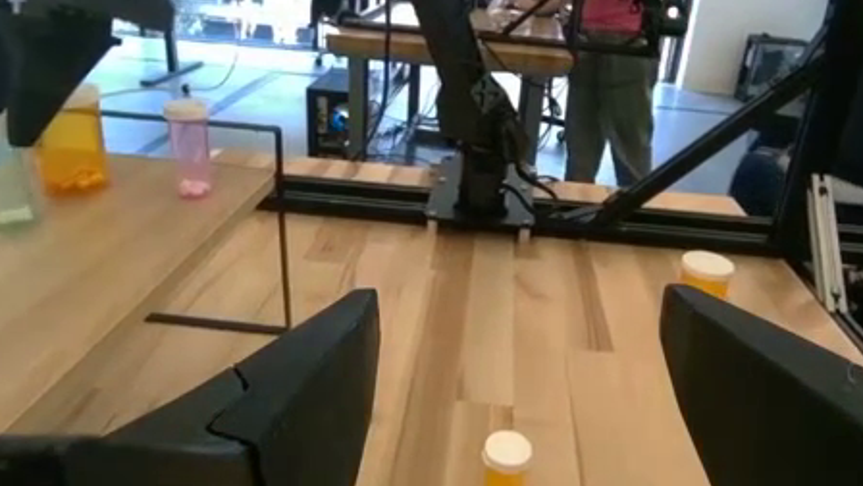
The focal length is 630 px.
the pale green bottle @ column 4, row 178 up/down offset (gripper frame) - down by 4.9 centimeters
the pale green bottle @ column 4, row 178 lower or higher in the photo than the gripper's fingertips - higher
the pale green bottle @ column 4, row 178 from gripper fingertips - 36.4 centimeters
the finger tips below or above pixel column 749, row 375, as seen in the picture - above
